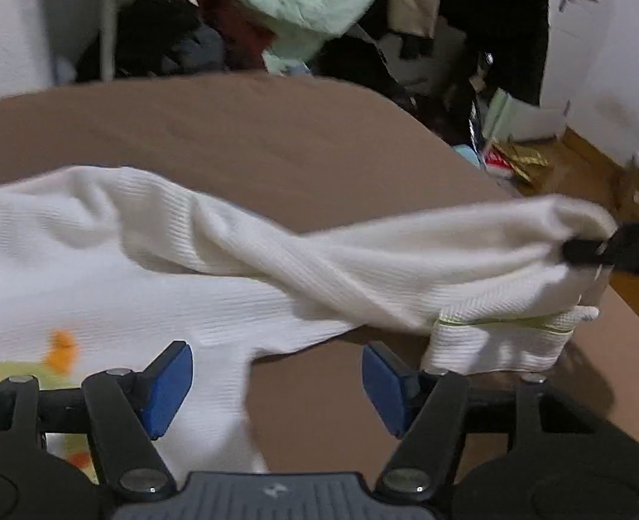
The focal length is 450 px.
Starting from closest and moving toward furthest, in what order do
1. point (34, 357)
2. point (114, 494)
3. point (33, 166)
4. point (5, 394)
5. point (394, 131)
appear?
point (114, 494) < point (5, 394) < point (34, 357) < point (33, 166) < point (394, 131)

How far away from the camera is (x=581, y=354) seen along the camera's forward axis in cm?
30.1

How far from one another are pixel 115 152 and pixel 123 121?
56mm

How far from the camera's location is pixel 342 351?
0.251 meters

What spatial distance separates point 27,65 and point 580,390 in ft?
2.579

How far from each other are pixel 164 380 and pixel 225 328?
12.2 cm

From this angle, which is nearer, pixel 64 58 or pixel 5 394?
pixel 5 394

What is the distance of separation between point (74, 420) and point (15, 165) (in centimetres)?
31.0

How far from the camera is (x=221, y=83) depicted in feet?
1.555

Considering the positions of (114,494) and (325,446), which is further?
(325,446)

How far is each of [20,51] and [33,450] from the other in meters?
0.690

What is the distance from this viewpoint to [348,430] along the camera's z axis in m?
0.218

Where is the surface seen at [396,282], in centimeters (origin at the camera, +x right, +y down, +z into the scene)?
(4.1, 1.2, 23.8)

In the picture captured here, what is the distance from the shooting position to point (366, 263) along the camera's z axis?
9.34 inches

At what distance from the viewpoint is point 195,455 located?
0.181 metres

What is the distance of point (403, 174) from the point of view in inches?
16.60

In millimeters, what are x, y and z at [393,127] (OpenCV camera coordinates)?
(86, -151, 498)

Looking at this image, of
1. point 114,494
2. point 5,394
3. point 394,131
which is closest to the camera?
point 114,494

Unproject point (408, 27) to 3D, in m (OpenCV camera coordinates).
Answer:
(0.217, -0.538, 0.946)

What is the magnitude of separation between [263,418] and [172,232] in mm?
109

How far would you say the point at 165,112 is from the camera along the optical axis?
1.330 feet

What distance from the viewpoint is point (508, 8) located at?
1097 mm

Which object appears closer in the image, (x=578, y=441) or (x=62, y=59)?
(x=578, y=441)
